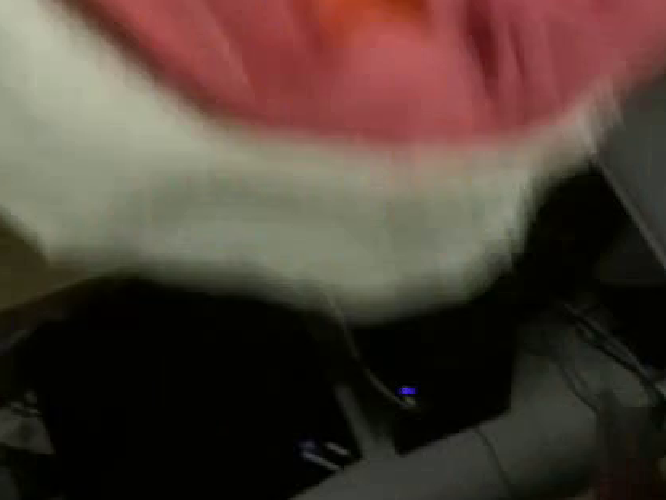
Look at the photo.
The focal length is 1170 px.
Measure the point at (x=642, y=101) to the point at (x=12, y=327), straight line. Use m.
1.59 metres
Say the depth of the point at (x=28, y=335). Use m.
2.57 metres
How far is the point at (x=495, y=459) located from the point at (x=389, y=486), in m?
0.25 metres
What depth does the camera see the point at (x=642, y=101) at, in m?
1.31 metres
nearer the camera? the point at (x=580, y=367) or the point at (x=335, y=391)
the point at (x=335, y=391)
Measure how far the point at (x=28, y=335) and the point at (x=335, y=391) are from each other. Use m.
0.70 metres
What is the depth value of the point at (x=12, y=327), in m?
2.53 metres
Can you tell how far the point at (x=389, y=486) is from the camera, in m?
2.73 metres
